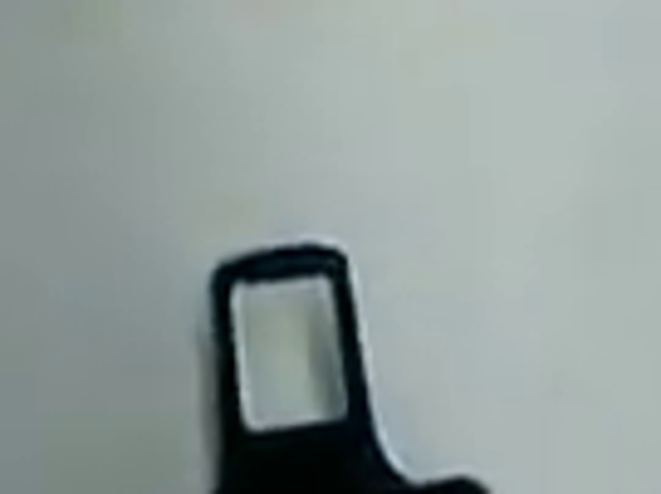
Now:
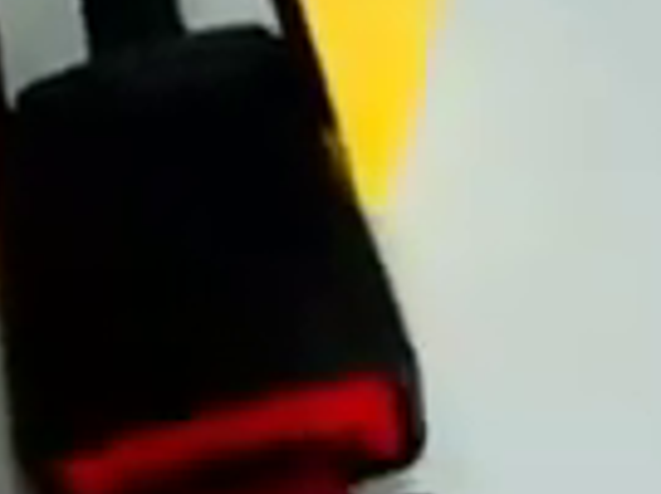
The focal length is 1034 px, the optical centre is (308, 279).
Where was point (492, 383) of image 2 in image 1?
out of view
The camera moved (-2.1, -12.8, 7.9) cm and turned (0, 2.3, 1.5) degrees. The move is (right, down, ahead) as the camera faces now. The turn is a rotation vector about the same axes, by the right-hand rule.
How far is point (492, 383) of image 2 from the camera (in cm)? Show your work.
In image 1: out of view, so can't triangulate
Depth by eye ≈ 15.2 cm
